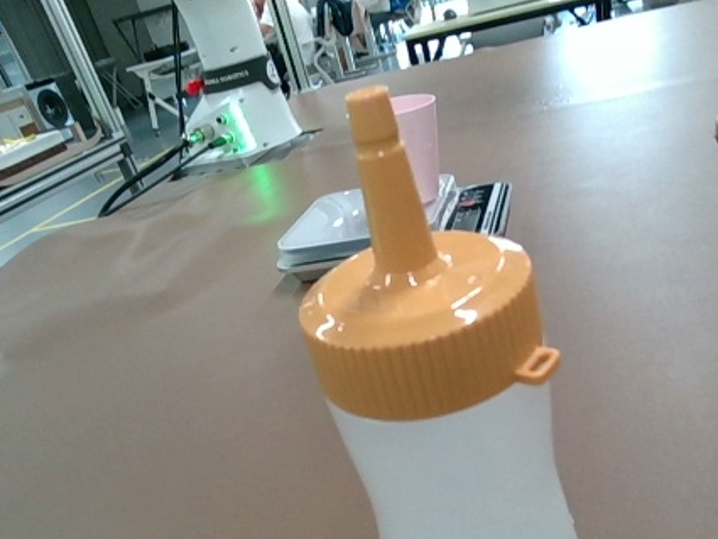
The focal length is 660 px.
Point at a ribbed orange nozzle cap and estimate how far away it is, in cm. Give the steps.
Position in the image: (421, 326)
Edges: (349, 95), (455, 410)
Apparent size = sqrt((455 - 349)**2 + (410 - 95)**2) = 332 px
Real size ~ 6.5 cm
Distance = focal length * real size / apparent size = 660 * 6.5 / 332 = 12.9 cm
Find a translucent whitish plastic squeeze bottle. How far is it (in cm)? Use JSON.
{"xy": [436, 365], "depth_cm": 12.7}
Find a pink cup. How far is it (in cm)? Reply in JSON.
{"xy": [414, 110], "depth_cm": 52.5}
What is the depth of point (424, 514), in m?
0.151
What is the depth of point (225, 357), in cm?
49.8
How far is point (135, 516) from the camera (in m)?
0.355
